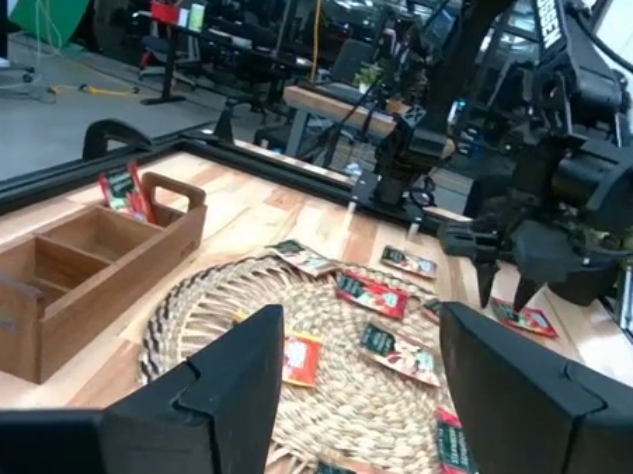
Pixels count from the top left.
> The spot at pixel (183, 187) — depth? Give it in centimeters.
45.3
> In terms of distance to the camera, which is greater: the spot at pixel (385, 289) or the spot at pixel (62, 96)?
spot at pixel (62, 96)
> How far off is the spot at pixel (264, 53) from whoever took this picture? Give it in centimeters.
328.6
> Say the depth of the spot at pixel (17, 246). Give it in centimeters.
32.3
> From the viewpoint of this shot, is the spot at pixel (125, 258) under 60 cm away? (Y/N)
Y
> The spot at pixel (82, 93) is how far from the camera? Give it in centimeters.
364.4
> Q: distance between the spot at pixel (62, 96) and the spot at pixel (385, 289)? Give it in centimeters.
371.3
